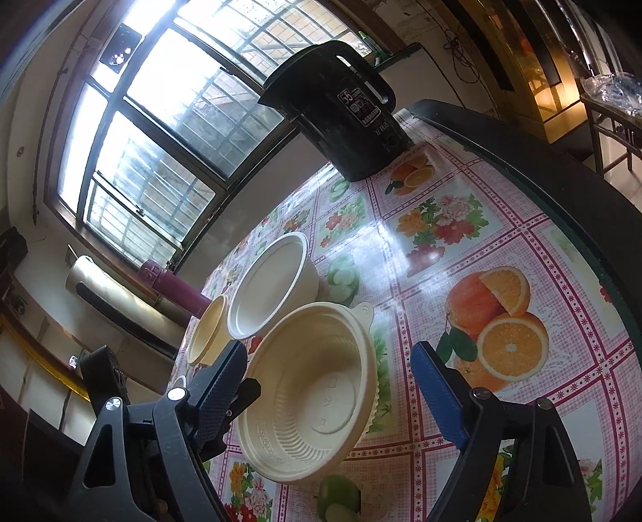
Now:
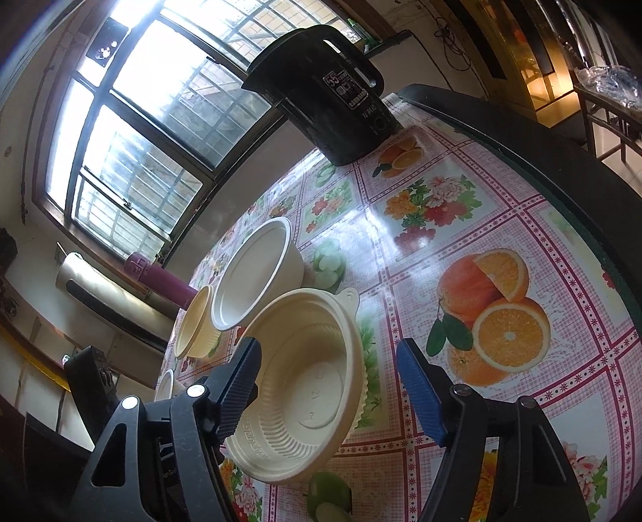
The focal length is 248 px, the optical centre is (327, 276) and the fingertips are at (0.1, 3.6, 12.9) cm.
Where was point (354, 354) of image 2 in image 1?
[368, 364]
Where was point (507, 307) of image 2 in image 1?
[509, 321]
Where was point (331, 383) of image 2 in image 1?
[344, 391]
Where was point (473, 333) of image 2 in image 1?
[478, 345]
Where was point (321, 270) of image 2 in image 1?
[335, 284]
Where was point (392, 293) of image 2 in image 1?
[403, 307]
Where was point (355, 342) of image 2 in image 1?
[369, 353]
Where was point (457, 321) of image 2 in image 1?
[463, 334]
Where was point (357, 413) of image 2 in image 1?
[369, 419]
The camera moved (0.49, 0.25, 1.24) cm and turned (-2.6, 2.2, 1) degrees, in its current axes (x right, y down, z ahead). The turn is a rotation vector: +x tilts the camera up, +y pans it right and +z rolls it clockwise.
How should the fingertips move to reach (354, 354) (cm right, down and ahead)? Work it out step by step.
Match in image 1: (368, 364)
Lens distortion: small
Without the rotation = (368, 364) rotated by (2.6, -2.2, -1) degrees = (359, 350)
Disparity in x = 359 - 354 = 5 px, too small to triangulate
Estimated depth: about 12.5 cm
Right of the camera: about 1.4 cm
Down from the camera: about 4.1 cm
Offset = (right, down, depth) - fingertips = (1.4, 4.1, 12.5) - (0.1, 3.6, 12.9) = (1.3, 0.5, -0.4) cm
Would closing now pinch that exact spot? yes
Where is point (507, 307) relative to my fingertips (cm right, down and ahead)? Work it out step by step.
Match in image 1: (509, 321)
Lens distortion: too large to triangulate
Estimated depth: about 11.6 cm
Right of the camera: about 10.5 cm
Down from the camera: about 1.8 cm
Offset = (right, down, depth) - fingertips = (10.5, 1.8, 11.6) - (0.1, 3.6, 12.9) = (10.4, -1.8, -1.3) cm
Would closing now pinch that exact spot? no
